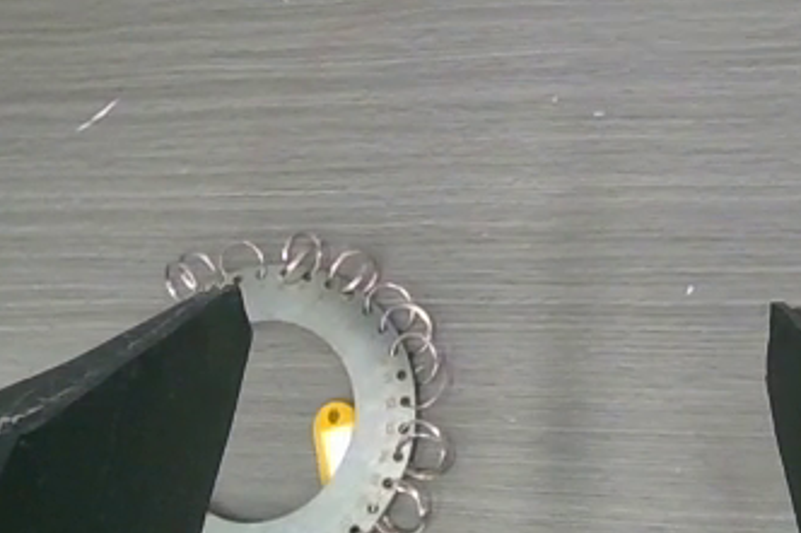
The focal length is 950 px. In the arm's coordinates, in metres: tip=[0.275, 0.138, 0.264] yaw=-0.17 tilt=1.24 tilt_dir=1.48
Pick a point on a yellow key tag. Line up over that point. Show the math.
Yellow key tag: pixel (334, 420)
Going straight down, the gripper lands at: (646, 473)
Error right in the picture ≈ -0.130 m
Error up in the picture ≈ 0.023 m
Picture right, in the arm's axes = (cos(yaw), sin(yaw)) = (cos(-0.17), sin(-0.17)) = (0.986, -0.169)
Picture up, in the arm's axes = (-sin(yaw), cos(yaw)) = (0.169, 0.986)
Move = error right × picture right + error up × picture up = -0.130 × (0.986, -0.169) + 0.023 × (0.169, 0.986) = (-0.124, 0.045) m
Goal = tip + move = (0.275, 0.138) + (-0.124, 0.045) = (0.151, 0.183) m
Length of the move = √((-0.124)² + 0.045²) = 0.132 m
Lined up before moving (within 0.02 m)? 0.132 ≥ 0.02, so no
